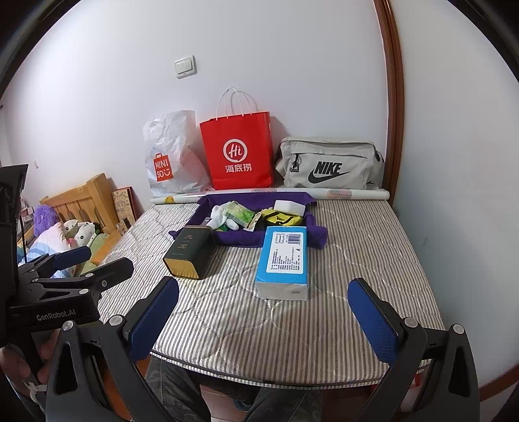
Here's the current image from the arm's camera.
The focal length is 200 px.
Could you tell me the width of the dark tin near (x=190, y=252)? About 9.5cm.
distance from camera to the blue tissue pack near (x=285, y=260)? About 36.2cm.
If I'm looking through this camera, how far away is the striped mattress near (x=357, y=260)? About 41.5cm.
